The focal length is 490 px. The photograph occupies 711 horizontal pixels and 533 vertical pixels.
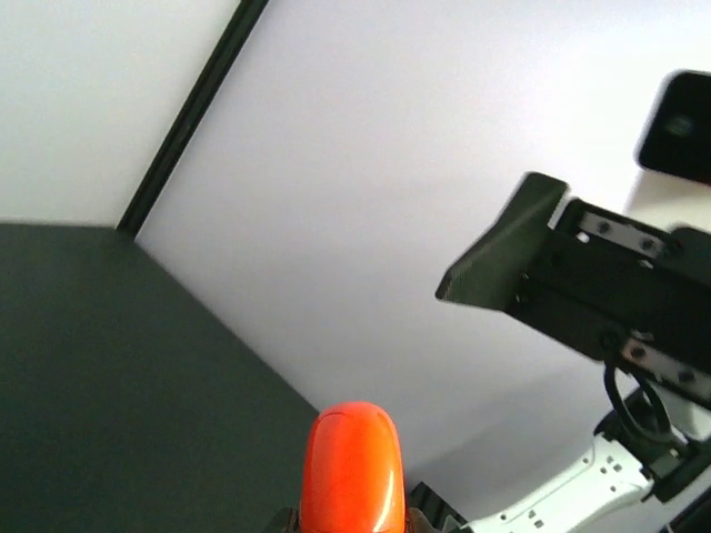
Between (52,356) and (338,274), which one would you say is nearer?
(52,356)

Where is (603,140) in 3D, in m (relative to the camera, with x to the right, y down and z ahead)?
(0.349, -0.177, 0.679)

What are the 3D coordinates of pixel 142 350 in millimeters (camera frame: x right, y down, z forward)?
(-296, 117, 666)

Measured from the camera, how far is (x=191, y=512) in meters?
0.493

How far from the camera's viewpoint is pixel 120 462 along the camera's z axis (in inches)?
19.37

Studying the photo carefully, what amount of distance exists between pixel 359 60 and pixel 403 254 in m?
0.330

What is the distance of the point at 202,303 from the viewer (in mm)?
877

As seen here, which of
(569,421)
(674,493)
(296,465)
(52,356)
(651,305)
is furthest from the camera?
(569,421)

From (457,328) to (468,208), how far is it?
0.621 feet

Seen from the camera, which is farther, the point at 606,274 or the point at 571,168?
the point at 571,168

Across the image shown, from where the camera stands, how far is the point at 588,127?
0.686m

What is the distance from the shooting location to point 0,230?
0.699m

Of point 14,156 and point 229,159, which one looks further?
point 229,159

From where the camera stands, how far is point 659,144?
0.208m

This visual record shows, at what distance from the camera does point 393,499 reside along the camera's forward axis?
8.8 cm

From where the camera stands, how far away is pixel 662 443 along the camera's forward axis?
1.587 feet

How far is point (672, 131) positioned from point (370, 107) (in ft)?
2.093

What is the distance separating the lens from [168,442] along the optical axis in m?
0.554

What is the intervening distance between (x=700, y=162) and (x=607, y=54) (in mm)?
574

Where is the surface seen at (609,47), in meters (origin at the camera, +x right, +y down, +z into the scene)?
(0.353, -0.305, 0.672)

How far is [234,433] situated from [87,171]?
515 mm

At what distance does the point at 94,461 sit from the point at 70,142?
1.678 feet

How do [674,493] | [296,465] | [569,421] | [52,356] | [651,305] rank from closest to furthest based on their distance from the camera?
1. [651,305]
2. [674,493]
3. [52,356]
4. [296,465]
5. [569,421]
